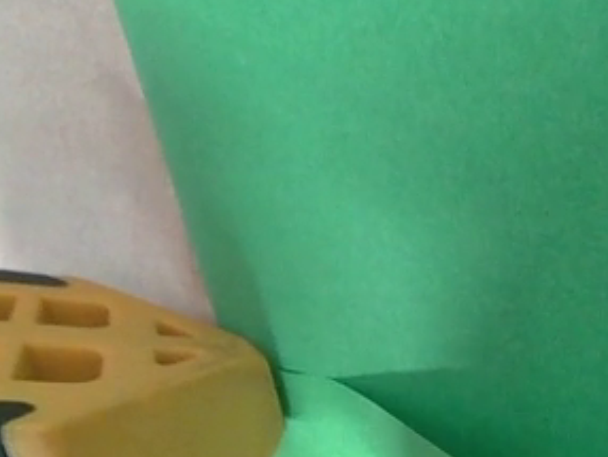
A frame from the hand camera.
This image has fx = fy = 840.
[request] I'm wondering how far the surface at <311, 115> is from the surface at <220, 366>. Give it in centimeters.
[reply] approx 3.4 centimeters
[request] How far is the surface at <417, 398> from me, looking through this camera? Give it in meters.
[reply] The depth is 0.098 meters.
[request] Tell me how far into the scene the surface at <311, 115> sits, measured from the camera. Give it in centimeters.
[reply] Around 9.7 centimeters.
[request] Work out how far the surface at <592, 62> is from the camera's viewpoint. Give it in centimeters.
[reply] 6.9 centimeters from the camera.
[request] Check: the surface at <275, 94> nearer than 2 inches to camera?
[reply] Nope.
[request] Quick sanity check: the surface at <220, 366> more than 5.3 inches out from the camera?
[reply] Nope.
